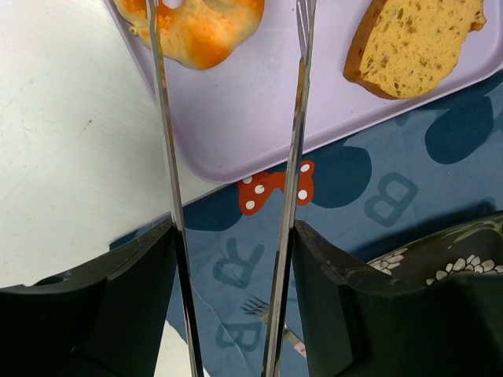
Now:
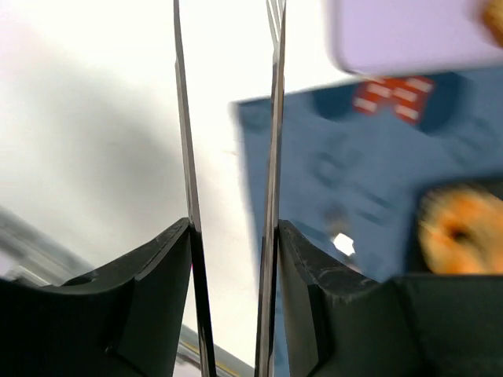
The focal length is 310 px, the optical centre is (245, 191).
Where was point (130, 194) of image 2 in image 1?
hidden
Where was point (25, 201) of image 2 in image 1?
out of view
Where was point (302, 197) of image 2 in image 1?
[213, 301]
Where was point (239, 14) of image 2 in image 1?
[70, 166]
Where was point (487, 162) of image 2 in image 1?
[409, 210]
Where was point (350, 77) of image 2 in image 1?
[214, 185]
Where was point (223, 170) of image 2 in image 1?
hidden
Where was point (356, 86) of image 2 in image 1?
[224, 192]
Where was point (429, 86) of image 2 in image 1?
[307, 166]
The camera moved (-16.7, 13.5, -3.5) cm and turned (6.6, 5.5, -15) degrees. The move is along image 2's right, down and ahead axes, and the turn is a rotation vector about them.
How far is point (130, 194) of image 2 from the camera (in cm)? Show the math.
Same point in image 1: hidden, so can't triangulate
Depth ≈ 33.6 cm
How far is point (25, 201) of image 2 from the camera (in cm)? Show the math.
Same point in image 1: out of view, so can't triangulate
Depth ≈ 32.5 cm
